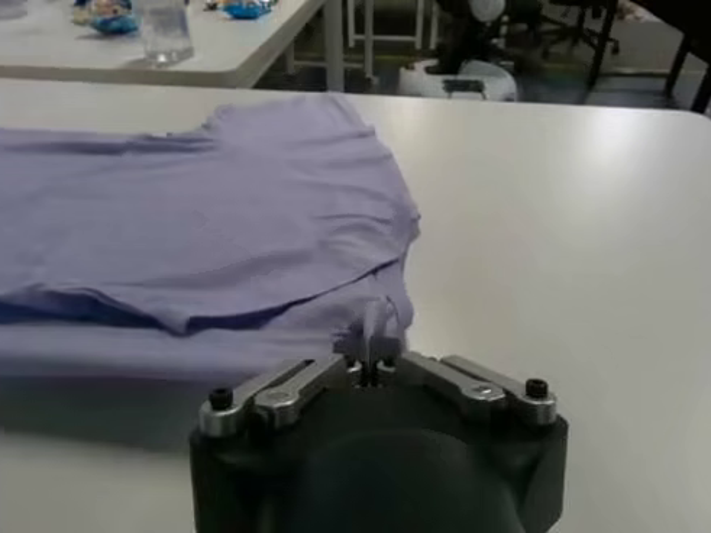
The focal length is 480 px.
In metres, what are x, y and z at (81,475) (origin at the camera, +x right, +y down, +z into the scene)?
(-0.127, 0.098, 0.228)

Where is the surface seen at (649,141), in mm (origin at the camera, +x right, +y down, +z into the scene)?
(316, -134, 497)

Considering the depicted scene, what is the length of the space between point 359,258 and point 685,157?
0.372 meters

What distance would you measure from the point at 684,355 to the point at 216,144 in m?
0.429

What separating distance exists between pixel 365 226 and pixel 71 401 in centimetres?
21.5

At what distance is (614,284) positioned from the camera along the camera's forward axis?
326mm

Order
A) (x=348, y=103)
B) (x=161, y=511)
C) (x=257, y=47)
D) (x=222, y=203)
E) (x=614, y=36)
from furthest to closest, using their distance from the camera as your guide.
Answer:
1. (x=614, y=36)
2. (x=257, y=47)
3. (x=348, y=103)
4. (x=222, y=203)
5. (x=161, y=511)

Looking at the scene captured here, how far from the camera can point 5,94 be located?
610mm

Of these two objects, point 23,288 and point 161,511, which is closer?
point 161,511

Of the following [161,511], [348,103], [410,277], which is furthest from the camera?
[348,103]

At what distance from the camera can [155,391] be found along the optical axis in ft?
0.864

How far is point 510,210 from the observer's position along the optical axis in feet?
1.311

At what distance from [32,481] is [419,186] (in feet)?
1.106

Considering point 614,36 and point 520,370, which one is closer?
point 520,370

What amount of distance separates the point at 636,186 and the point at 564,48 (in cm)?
368.1

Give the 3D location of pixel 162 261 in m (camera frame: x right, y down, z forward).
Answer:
(-0.131, -0.003, 0.333)

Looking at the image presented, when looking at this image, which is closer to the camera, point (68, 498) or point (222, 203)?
point (68, 498)

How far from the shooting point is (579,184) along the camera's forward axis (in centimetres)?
42.9

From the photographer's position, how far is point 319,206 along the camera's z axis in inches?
15.33

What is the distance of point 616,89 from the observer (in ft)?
9.451

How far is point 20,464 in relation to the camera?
23.3 centimetres

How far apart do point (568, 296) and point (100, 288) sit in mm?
298

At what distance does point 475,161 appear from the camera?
1.527 ft
